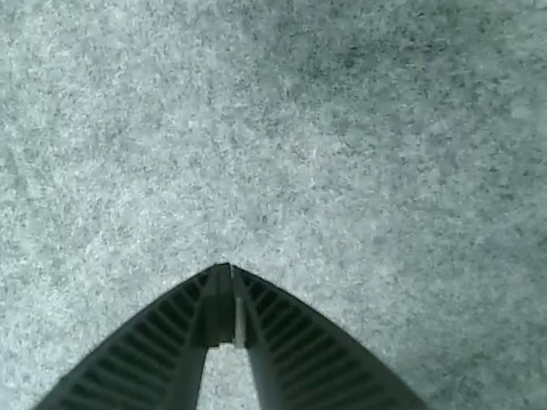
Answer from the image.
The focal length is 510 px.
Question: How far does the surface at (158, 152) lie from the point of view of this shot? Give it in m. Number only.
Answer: 0.195

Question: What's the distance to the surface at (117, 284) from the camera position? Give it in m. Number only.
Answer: 0.211

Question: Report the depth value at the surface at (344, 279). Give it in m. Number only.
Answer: 0.207

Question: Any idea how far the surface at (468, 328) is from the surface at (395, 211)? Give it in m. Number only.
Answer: 0.056

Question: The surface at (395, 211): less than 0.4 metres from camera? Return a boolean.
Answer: True

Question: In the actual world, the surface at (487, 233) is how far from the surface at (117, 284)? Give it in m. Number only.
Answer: 0.148

